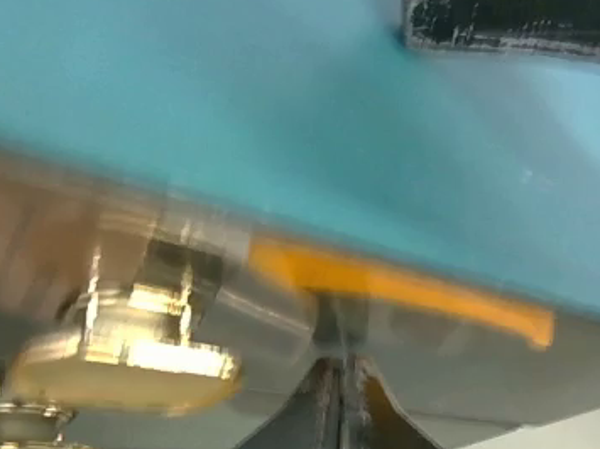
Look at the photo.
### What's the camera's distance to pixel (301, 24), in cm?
about 12.9 cm

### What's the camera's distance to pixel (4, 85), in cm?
about 8.5 cm

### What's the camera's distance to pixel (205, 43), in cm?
about 11.1 cm

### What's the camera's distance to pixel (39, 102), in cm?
about 8.6 cm

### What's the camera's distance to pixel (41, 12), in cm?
about 9.4 cm

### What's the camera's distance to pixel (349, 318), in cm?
about 13.1 cm

